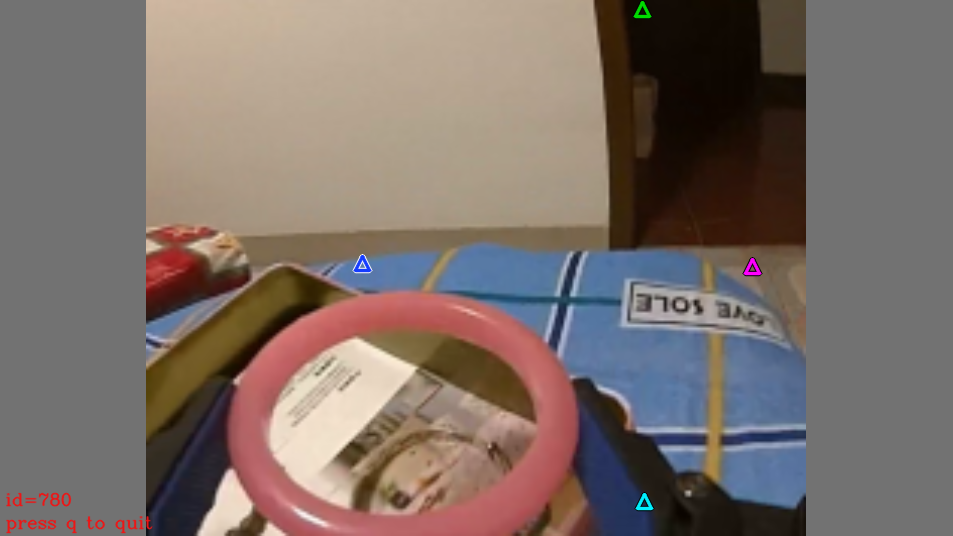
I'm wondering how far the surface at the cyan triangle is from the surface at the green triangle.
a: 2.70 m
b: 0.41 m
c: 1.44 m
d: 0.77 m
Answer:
a
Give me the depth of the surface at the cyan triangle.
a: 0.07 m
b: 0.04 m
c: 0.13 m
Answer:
a
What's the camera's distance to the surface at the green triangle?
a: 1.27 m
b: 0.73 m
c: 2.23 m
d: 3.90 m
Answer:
c
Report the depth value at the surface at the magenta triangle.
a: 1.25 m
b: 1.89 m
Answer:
a
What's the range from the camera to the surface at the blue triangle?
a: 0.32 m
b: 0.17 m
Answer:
a
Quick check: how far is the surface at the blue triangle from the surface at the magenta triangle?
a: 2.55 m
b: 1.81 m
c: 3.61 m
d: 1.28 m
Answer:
d
